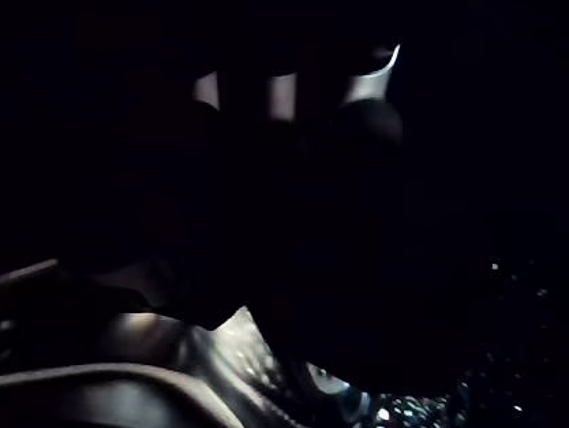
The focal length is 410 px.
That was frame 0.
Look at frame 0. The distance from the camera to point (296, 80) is 3.0 inches.
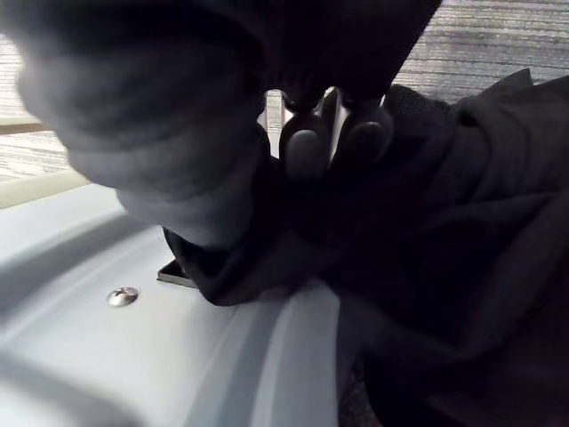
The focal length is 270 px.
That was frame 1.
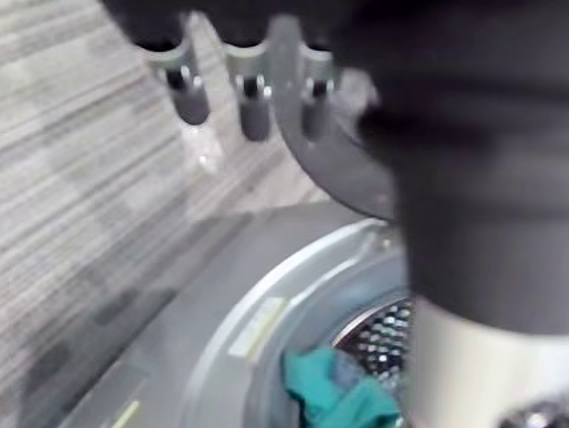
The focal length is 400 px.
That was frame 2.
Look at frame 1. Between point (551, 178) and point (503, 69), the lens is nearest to point (551, 178).
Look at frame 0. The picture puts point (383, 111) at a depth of 3.1 inches.
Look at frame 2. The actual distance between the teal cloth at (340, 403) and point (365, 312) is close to 5.0 inches.
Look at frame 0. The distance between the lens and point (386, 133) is 3.1 inches.
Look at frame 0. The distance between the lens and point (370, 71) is 2.9 inches.
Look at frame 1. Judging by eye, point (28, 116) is 25.5 inches from the camera.
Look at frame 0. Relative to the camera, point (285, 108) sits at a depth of 3.2 inches.
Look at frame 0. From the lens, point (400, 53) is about 2.9 inches away.
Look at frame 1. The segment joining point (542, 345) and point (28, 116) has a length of 37.3 inches.
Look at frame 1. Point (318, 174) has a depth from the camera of 3.2 inches.
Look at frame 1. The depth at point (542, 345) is 3.7 inches.
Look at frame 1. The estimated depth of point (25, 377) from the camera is 4.6 inches.
